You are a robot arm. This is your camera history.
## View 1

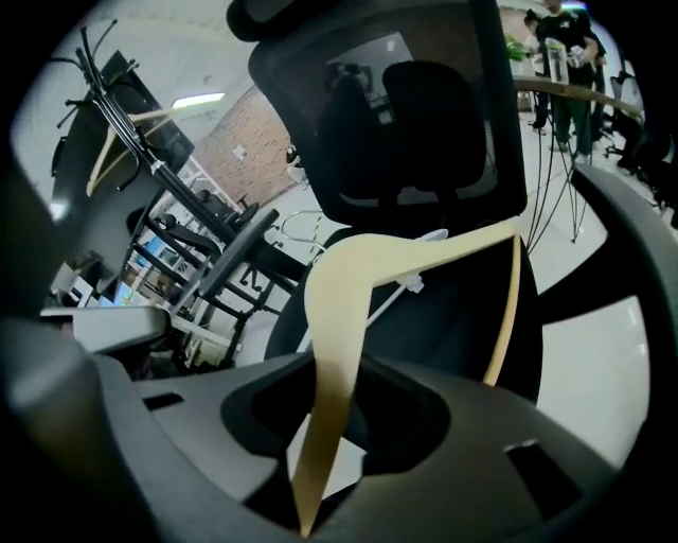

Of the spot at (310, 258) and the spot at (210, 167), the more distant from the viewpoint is the spot at (210, 167).
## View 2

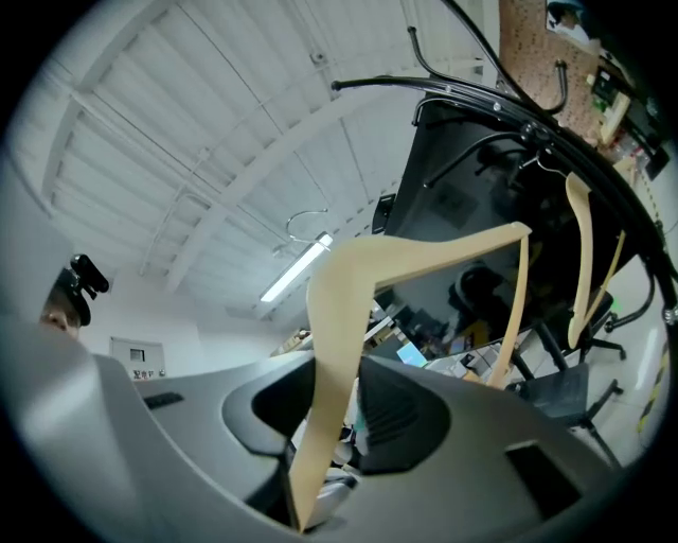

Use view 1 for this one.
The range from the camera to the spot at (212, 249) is 1.25 meters.
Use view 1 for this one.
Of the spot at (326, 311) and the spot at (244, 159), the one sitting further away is the spot at (244, 159).
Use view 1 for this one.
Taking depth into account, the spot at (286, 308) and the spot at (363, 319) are 0.32 meters apart.
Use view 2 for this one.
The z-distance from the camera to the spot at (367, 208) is 2.55 meters.
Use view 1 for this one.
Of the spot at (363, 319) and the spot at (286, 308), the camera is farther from the spot at (286, 308).
